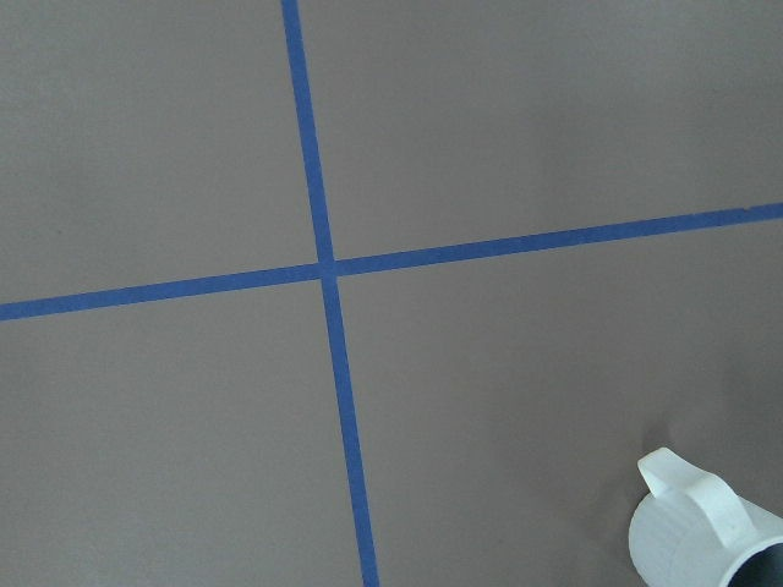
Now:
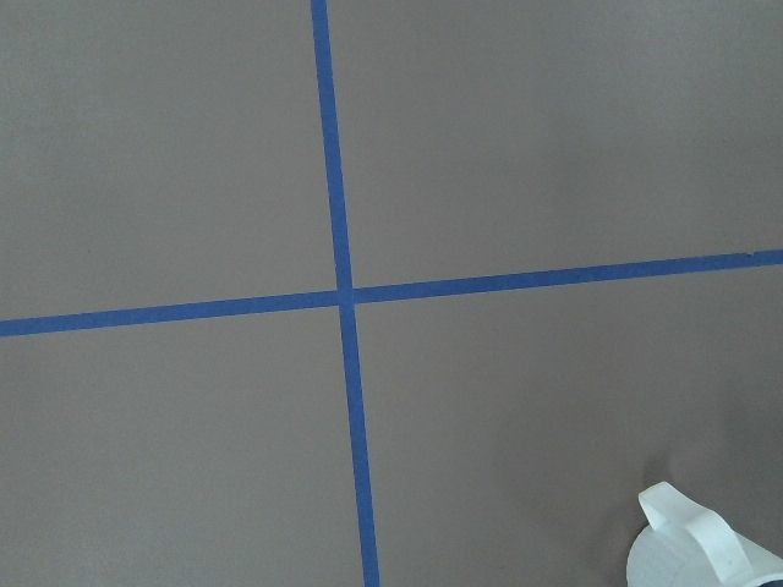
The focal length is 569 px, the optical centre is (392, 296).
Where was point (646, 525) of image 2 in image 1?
[647, 493]
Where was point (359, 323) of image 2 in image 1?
[342, 297]
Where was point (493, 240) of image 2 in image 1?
[478, 205]
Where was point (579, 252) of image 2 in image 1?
[568, 214]
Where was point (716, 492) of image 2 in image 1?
[719, 456]
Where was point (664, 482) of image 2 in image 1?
[664, 447]
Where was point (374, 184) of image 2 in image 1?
[353, 151]
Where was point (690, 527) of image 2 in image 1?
[692, 492]
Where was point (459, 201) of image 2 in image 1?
[441, 166]
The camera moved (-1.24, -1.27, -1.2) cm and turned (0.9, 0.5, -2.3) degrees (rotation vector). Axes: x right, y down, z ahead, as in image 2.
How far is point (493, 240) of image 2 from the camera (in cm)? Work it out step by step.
Match in image 1: (478, 205)
Lens distortion: small
Without the rotation = (478, 205) rotated by (-0.9, -0.5, 2.3) degrees = (476, 218)
Disparity in y = 218 − 240 = -22 px
Pixels from centre = 218 − 296 = -78 px
Depth = (focal length × move down − pixels from centre × move ahead) / disparity = (569 × (-1.27) − (-78) × (-1.2)) / (-22) = (-722.63 − 93.6) / (-22) = -816.23 / (-22) = 37.1 cm
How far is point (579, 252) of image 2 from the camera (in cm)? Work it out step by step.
Match in image 1: (568, 214)
Lens distortion: small
Without the rotation = (568, 214) rotated by (-0.9, -0.5, 2.3) degrees = (565, 230)
Disparity in y = 230 − 252 = -22 px
Pixels from centre = 230 − 296 = -66 px
Depth = (focal length × move down − pixels from centre × move ahead) / disparity = (569 × (-1.27) − (-66) × (-1.2)) / (-22) = (-722.63 − 79.2) / (-22) = -801.83 / (-22) = 36.4 cm
